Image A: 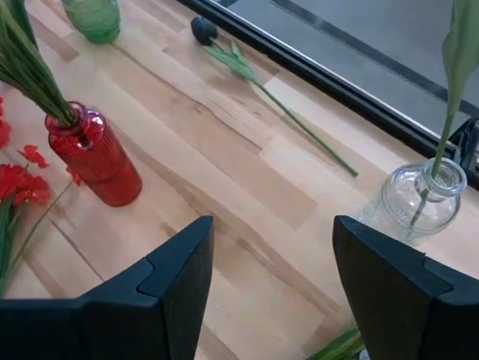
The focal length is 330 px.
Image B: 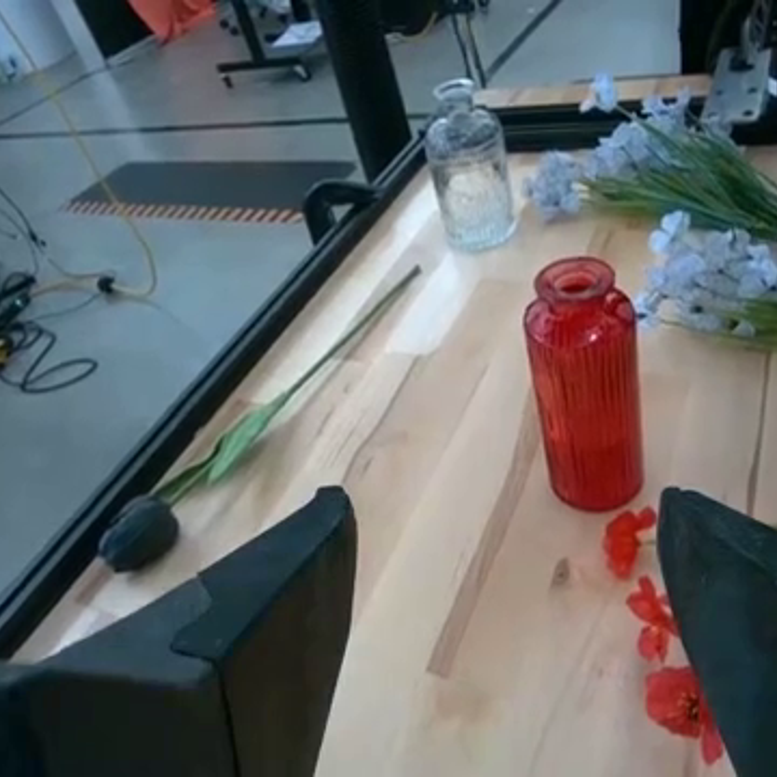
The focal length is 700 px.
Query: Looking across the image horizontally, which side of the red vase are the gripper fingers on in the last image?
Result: left
